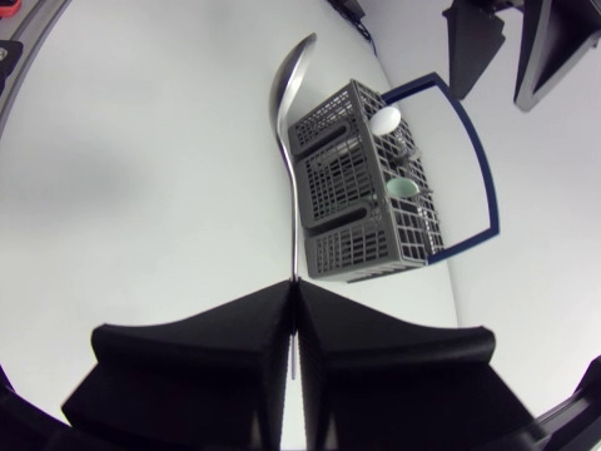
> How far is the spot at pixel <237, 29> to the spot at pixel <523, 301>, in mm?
~876 mm
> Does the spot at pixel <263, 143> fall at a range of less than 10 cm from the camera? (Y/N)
N
